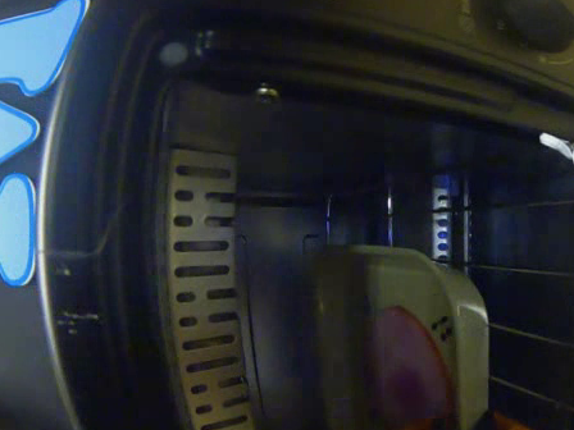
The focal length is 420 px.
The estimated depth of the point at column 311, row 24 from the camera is 78 mm.
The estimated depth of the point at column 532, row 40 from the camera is 90 mm.
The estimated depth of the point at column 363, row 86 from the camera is 87 mm.
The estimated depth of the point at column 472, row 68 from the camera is 89 mm.
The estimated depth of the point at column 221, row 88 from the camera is 87 mm.
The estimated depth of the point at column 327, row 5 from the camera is 78 mm.
